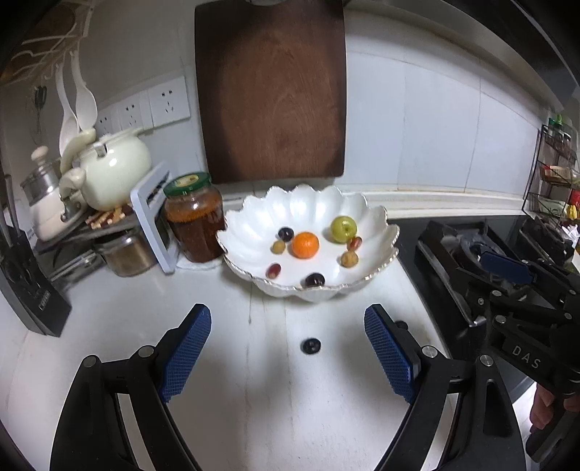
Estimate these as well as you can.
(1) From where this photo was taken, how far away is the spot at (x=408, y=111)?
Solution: 36.3 centimeters
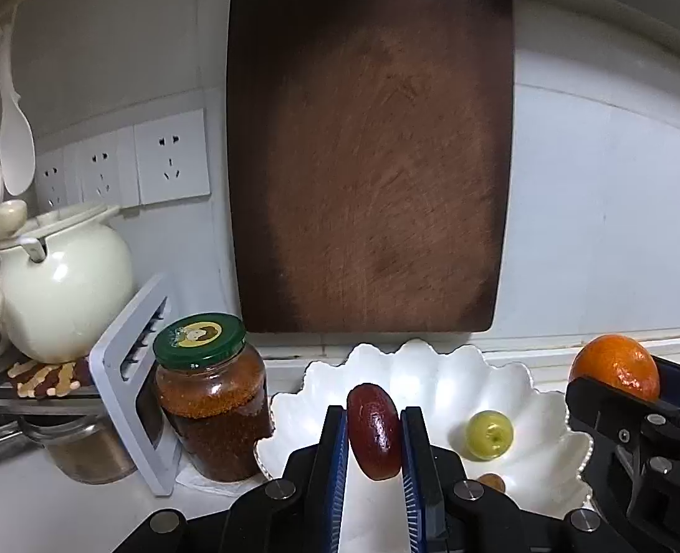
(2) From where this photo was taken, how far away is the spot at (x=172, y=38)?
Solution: 31.8 centimeters
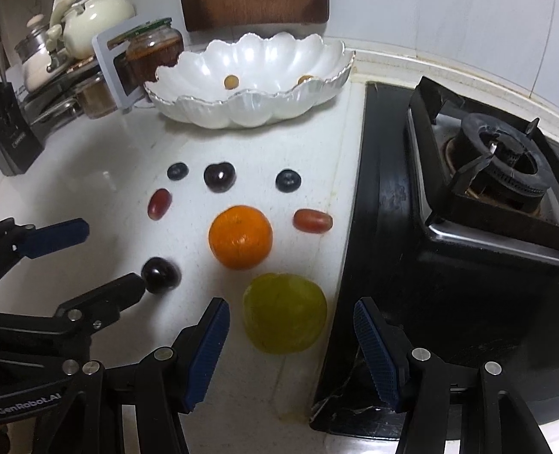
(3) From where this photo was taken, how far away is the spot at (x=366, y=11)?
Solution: 30.8 centimeters
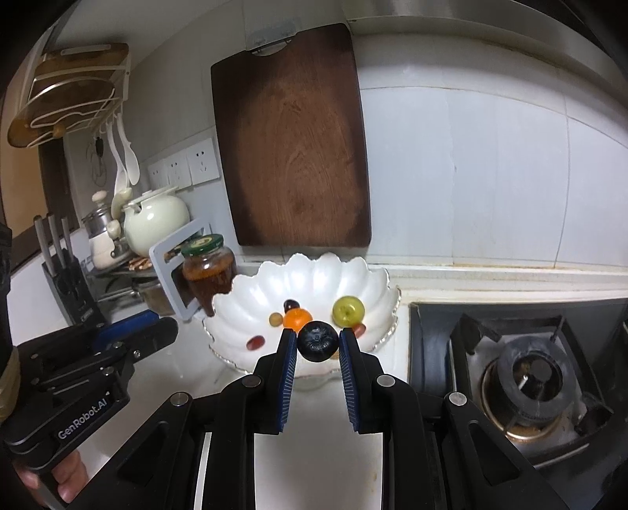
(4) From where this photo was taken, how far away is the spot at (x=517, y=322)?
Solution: 24.1 centimeters
